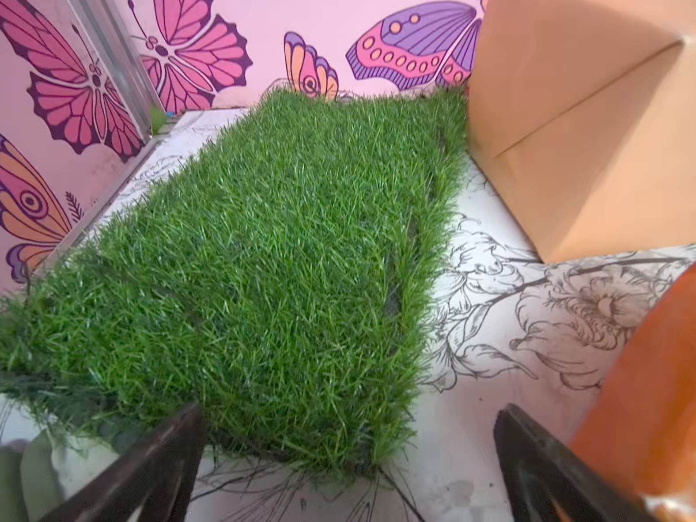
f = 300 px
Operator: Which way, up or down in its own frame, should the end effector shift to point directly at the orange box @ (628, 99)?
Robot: up
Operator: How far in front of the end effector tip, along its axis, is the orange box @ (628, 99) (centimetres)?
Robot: 8.8 cm
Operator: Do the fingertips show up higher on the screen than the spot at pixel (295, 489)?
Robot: yes
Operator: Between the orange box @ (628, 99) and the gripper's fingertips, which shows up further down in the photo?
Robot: the gripper's fingertips
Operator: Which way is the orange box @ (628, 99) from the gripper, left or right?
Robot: right
